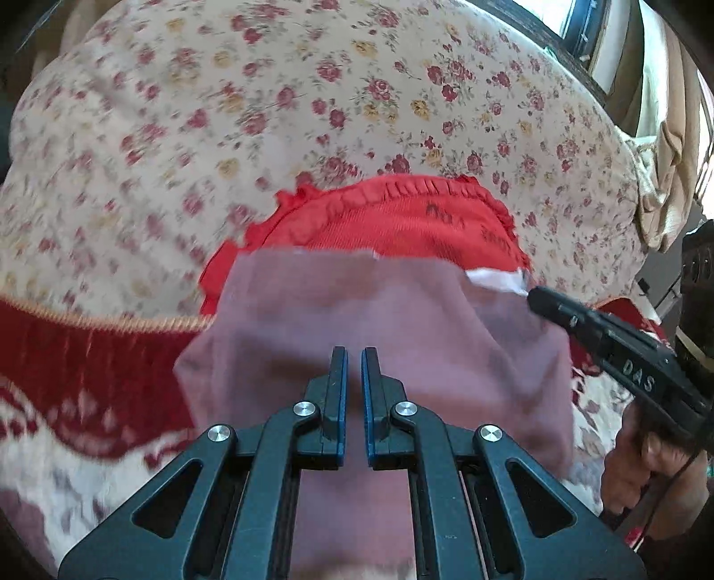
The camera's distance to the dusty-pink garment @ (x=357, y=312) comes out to nineteen centimetres.
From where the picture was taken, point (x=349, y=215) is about twenty-two centimetres away.
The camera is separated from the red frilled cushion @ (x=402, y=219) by twenty-three centimetres.
